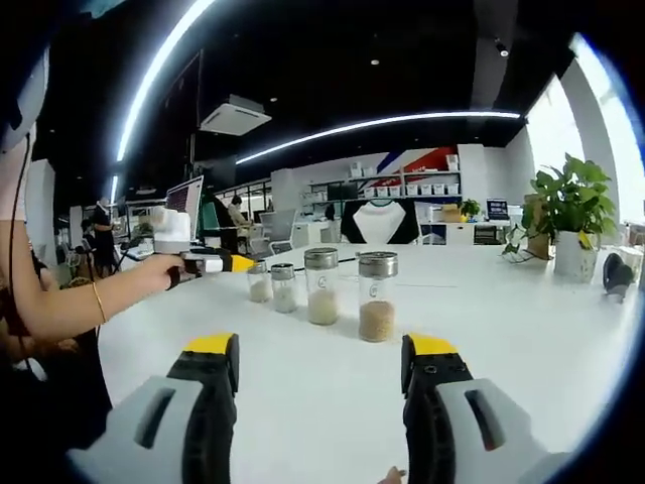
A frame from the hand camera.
The spot at x=414, y=162 or the spot at x=448, y=290, which one's closer?

The spot at x=448, y=290.

Kindly provide the distance between the spot at x=252, y=195 and the spot at x=448, y=290. In m, please.

About 5.87m.

What's the camera's distance to the spot at x=252, y=195 (m)?

About 5.67m.

The spot at x=219, y=115 is how far from the spot at x=407, y=378 (m)?

About 3.40m.

